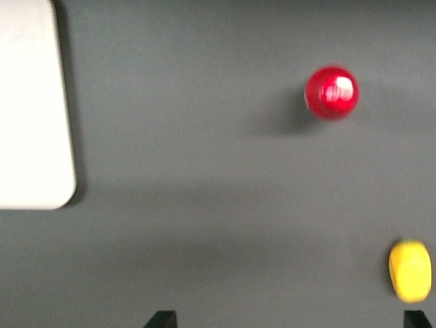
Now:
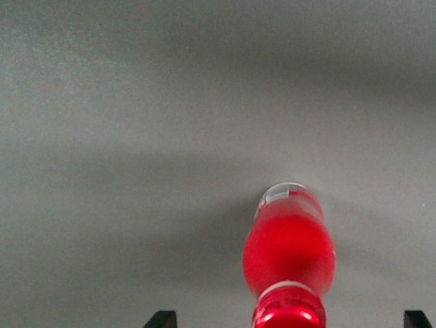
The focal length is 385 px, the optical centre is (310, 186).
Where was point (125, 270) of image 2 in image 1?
[222, 147]
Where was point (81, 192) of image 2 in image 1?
[189, 97]
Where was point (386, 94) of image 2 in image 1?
[380, 5]
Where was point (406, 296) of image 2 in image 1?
[411, 147]
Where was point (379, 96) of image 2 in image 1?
[376, 7]
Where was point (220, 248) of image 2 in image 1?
[281, 125]
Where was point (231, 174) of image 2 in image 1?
[283, 73]
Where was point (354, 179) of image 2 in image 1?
[366, 67]
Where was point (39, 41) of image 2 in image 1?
[154, 0]
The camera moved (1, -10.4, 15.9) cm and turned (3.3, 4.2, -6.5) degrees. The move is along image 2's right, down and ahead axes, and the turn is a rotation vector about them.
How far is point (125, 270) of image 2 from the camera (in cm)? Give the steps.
Same point in image 1: (222, 147)
Lens distortion: small
With the camera's turn undone = (222, 147) rotated by (-3.3, -4.2, 6.5) degrees = (196, 157)
Shift in y = 157 - 270 = -113 px
Pixels from centre = 157 - 186 = -29 px
Depth = (focal length × move down - pixels from centre × move ahead) / shift = (385 × (-10.4) - (-29) × 15.9) / (-113) = (-4004 - (-461.1)) / (-113) = -3542.9 / (-113) = 31.4 cm
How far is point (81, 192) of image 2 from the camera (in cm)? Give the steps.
Same point in image 1: (189, 97)
Lens distortion: small
With the camera's turn undone = (189, 97) rotated by (-3.3, -4.2, 6.5) degrees = (169, 103)
Shift in y = 103 - 192 = -89 px
Pixels from centre = 103 - 186 = -83 px
Depth = (focal length × move down - pixels from centre × move ahead) / shift = (385 × (-10.4) - (-83) × 15.9) / (-89) = (-4004 - (-1319.7)) / (-89) = -2684.3 / (-89) = 30.2 cm
